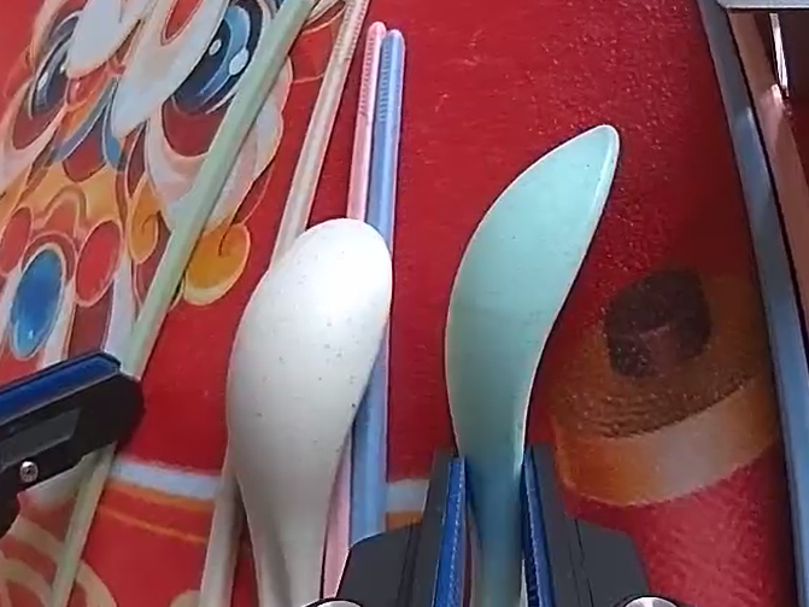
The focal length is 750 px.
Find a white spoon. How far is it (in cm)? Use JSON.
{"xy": [320, 307], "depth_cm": 14.5}
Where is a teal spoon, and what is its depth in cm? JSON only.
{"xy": [528, 246], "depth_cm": 12.2}
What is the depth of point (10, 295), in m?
0.233
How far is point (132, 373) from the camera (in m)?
0.190
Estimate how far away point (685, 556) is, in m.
0.121
